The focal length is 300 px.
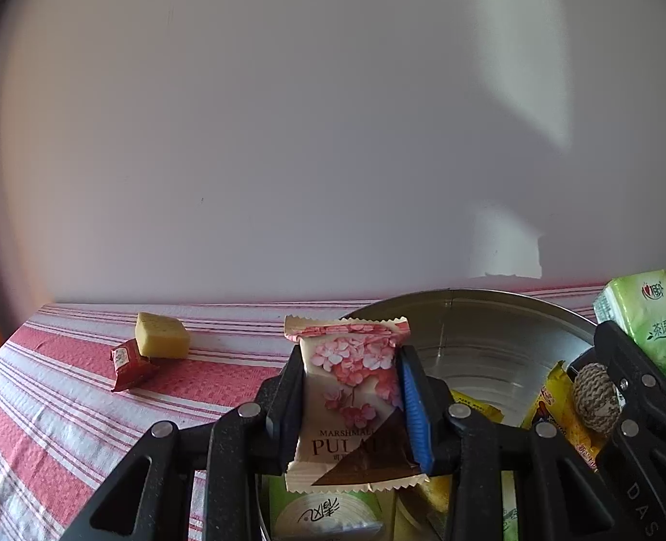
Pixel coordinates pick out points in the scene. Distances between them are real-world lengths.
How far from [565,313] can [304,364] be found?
0.701ft

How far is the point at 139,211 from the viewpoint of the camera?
32.4cm

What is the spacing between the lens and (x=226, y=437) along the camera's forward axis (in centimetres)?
6.4

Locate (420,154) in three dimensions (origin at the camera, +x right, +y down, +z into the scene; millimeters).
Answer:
(88, -119, 280)

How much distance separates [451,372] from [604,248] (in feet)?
1.097

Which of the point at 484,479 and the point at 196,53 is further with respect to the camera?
the point at 196,53

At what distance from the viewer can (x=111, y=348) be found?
11.07 inches

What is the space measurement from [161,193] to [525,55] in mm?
455

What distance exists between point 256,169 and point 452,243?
0.233m

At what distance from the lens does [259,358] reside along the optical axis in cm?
27.0

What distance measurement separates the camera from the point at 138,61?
0.235 m

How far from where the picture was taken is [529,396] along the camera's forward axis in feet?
0.619

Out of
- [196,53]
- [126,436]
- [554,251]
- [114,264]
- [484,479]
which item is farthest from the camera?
[114,264]

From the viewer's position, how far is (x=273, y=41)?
232 millimetres

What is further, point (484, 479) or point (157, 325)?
point (157, 325)

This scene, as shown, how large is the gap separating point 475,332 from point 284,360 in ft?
0.578

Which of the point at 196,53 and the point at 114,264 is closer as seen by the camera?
the point at 196,53

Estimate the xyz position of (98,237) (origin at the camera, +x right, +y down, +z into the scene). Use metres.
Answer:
(-0.356, -0.051, 0.343)

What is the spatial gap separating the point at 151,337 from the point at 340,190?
9.39 inches

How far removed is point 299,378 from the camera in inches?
3.75

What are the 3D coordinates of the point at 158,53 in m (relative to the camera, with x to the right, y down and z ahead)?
(-0.209, -0.253, 0.232)

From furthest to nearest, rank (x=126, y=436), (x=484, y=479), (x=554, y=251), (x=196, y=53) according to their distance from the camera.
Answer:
1. (x=554, y=251)
2. (x=196, y=53)
3. (x=126, y=436)
4. (x=484, y=479)

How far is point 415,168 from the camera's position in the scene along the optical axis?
0.941 ft
